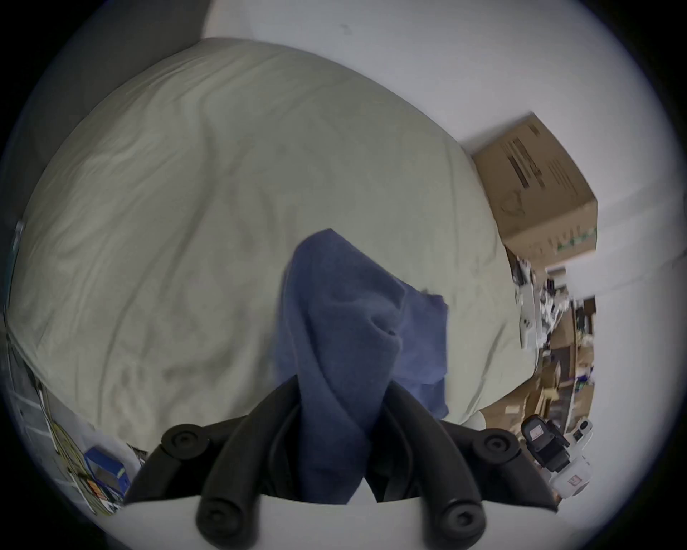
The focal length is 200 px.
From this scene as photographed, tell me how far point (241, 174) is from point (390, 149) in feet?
1.220

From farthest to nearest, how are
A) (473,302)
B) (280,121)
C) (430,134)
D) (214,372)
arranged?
(430,134)
(473,302)
(280,121)
(214,372)

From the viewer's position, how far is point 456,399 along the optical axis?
12.98 inches

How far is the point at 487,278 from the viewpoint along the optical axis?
0.509 meters

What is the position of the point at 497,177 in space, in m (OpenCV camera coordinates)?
(0.748, -0.479, 0.727)

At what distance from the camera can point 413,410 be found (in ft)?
0.199

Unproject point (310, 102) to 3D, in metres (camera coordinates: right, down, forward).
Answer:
(-0.081, -0.414, 0.366)

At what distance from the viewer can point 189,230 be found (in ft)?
0.656

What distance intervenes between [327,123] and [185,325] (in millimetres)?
454

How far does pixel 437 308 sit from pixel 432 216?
0.221 metres

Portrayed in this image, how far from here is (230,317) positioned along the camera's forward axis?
7.99 inches

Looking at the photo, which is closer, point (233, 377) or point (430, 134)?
point (233, 377)

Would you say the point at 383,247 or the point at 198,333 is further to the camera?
the point at 383,247

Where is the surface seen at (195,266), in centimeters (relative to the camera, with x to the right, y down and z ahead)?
(-17.2, -1.1, 19.7)

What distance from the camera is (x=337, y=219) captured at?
1.001 ft

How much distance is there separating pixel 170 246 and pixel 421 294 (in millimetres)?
386

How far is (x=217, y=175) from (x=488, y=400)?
0.771 m

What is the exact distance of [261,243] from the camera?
0.242 meters

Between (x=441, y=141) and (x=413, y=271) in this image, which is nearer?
(x=413, y=271)

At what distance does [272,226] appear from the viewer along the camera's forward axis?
25.4cm

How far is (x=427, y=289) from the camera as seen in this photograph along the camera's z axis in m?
0.358

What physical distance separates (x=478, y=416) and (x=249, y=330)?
543 mm

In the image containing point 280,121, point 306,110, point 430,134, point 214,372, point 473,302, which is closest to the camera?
point 214,372
